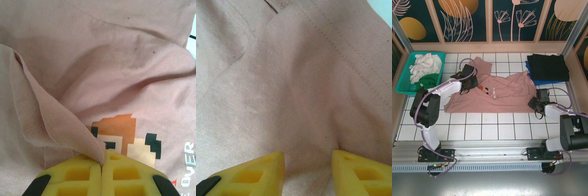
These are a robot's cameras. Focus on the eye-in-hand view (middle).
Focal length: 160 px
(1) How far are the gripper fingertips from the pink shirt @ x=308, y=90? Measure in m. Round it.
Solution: 0.04 m
